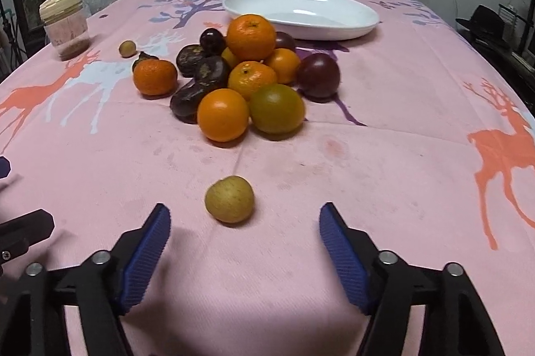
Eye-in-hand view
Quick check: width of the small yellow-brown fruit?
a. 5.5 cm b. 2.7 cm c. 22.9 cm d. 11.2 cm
b
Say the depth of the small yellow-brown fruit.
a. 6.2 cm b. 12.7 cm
b
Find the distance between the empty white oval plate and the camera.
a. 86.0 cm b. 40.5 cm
b
